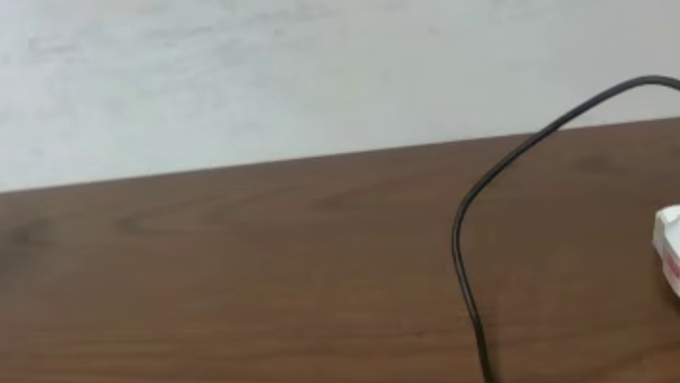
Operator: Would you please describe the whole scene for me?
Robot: A brown wood-grain surface fills the lower part of the view, with a pale, faintly marked wall behind it. A thin black cable curves from the bottom edge up towards the right. At the right edge, part of a white object with a reddish or pink mark is visible.
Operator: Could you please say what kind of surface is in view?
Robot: It is a brown surface with a wood-grain look.
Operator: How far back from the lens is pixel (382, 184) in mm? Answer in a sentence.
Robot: From where the picture was taken, pixel (382, 184) is about 553 mm away.
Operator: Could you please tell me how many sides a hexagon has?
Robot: A hexagon has six sides.
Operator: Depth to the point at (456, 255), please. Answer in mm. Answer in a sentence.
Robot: The camera's distance to the point at (456, 255) comes out to 430 mm.
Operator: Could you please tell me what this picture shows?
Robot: It shows a black cable lying across a brown wood-grain surface, with part of a white object at the right edge and a pale wall behind.
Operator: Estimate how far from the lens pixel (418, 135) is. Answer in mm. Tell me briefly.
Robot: The camera is separated from pixel (418, 135) by 612 mm.
